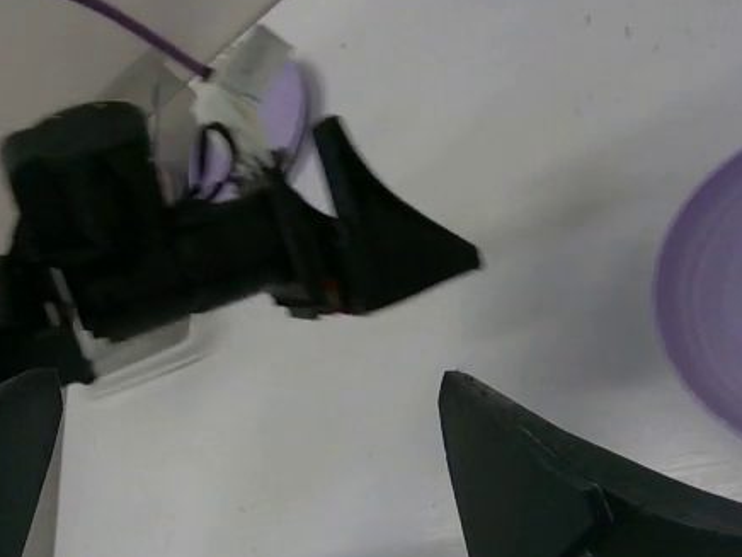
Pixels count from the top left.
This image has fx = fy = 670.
> sideways move needed to align with the lilac round plastic plate seen at (727, 283)?
[a] right 273 mm
[b] left 273 mm
a
> Compute the distance along the gripper's forward axis from the finger tips to the lilac round plastic plate seen at (727, 283).
[a] 125 mm
[b] 181 mm
b
